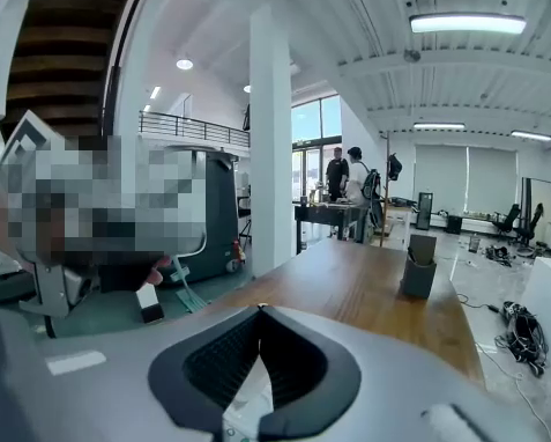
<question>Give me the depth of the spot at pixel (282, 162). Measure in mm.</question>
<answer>1117 mm</answer>
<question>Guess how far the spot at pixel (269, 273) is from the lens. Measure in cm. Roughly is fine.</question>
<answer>56 cm</answer>
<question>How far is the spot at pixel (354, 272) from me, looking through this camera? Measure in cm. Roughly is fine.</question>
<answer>57 cm</answer>
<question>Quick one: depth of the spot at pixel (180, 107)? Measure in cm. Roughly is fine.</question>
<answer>533 cm</answer>
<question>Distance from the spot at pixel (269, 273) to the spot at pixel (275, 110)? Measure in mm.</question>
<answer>991 mm</answer>
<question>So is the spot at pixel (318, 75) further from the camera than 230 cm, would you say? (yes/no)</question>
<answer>Yes</answer>
